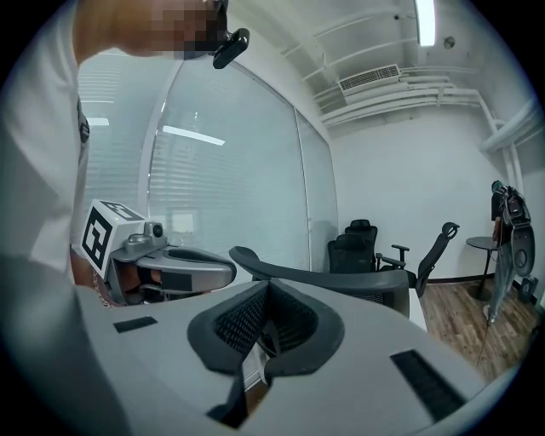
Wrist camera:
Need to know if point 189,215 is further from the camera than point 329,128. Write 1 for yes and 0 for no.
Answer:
0
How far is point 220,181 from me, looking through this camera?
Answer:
21.6 inches.
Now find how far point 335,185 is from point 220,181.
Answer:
76.8 inches.
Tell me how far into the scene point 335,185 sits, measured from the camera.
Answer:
78.2 inches.
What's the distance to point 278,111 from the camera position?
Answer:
36.3 inches.
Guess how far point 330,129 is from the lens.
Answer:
80.7 inches.
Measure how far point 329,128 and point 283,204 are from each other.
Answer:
87.4 inches.
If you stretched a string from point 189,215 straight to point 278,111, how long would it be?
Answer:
42.2 inches.
